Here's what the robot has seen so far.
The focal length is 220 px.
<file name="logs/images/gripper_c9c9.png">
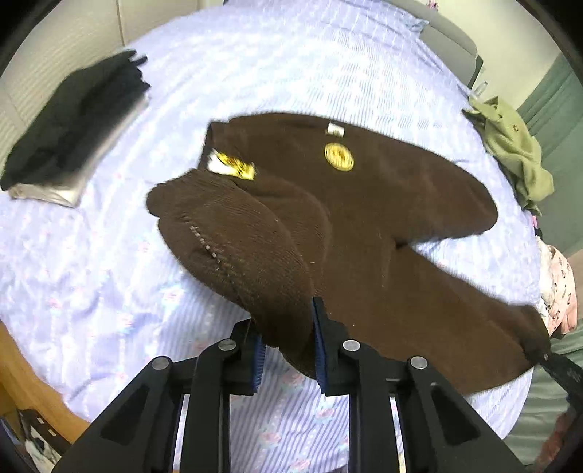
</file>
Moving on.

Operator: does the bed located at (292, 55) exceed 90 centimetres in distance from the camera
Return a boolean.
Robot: False
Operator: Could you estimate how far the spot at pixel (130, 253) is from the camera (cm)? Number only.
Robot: 21.7
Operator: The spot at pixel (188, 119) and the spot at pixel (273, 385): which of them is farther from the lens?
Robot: spot at pixel (188, 119)
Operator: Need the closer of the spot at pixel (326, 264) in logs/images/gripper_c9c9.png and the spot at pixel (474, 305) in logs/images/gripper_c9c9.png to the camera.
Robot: spot at pixel (326, 264) in logs/images/gripper_c9c9.png
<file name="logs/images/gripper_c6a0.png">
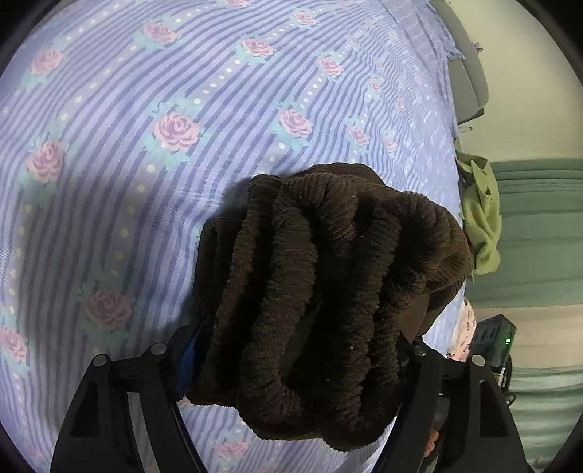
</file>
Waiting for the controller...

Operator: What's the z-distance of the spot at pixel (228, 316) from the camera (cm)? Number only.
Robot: 7.2
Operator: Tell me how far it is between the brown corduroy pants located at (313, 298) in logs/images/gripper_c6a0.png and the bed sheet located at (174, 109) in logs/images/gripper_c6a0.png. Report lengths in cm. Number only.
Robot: 10.0
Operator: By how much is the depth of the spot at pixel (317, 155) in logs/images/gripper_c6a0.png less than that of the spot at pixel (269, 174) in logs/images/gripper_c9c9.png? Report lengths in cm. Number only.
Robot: 10.2
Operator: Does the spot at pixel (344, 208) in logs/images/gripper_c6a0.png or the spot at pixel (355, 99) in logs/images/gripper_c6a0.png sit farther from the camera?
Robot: spot at pixel (355, 99) in logs/images/gripper_c6a0.png
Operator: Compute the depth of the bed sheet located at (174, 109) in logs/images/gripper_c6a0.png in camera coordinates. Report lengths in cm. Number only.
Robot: 7.7
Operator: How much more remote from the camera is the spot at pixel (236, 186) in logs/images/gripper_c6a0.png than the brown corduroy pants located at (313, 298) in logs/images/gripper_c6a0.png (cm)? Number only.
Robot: 2.6
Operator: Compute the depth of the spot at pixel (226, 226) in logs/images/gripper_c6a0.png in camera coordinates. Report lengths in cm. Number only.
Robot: 9.0
